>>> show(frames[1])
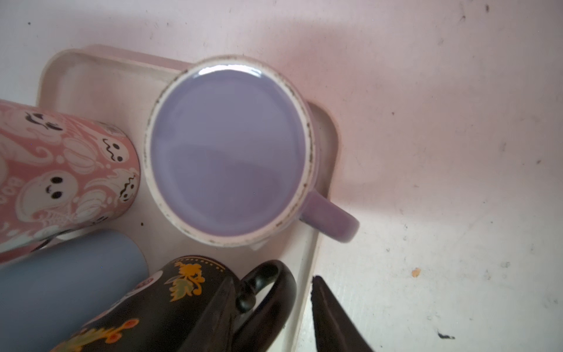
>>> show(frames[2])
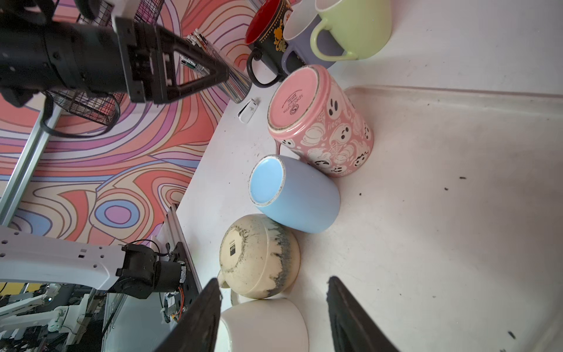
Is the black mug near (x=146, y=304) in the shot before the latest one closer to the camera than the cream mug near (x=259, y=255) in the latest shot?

yes

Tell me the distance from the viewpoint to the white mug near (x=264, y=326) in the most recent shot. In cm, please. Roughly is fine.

21 centimeters

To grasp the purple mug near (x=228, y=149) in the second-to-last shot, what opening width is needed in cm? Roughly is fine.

7 centimeters

